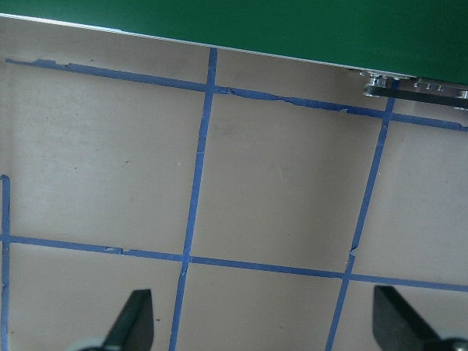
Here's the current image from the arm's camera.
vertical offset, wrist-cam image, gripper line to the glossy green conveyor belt up by 18.3 cm
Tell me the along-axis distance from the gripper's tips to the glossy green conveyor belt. 24.1 cm
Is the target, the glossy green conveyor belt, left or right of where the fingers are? right
